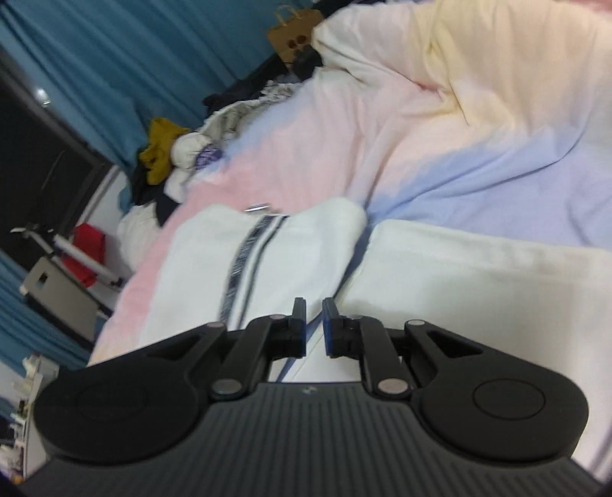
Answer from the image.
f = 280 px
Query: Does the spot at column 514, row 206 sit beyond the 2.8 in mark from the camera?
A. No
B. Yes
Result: B
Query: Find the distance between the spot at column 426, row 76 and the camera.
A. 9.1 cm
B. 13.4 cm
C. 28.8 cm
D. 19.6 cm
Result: C
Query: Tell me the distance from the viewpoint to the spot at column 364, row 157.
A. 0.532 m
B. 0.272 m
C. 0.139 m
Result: B
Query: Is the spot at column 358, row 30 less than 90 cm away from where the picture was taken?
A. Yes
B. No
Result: A
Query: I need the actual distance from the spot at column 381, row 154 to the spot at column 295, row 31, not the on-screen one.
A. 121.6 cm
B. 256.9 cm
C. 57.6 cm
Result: A
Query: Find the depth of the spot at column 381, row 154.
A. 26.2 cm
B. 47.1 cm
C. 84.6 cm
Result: A
